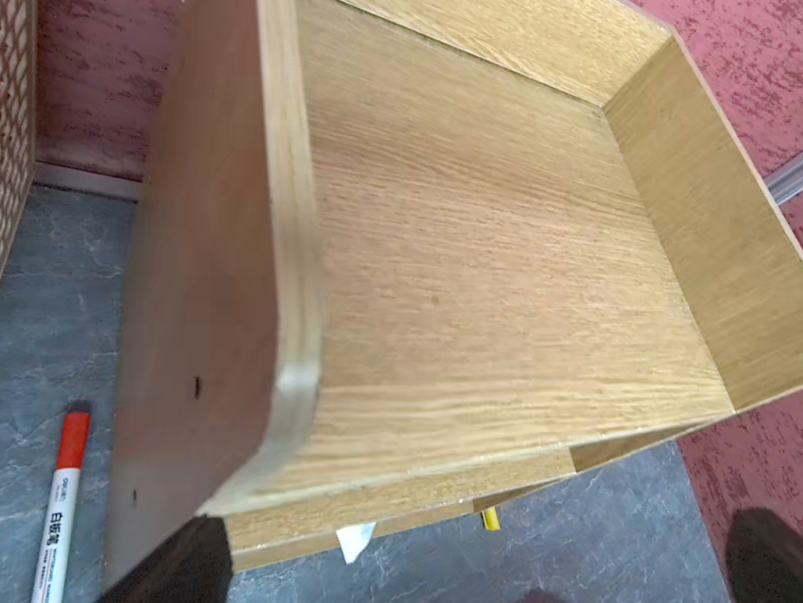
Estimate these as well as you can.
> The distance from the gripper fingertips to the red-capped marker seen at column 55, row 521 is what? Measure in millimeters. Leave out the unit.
416
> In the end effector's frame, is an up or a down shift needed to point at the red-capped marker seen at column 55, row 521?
down
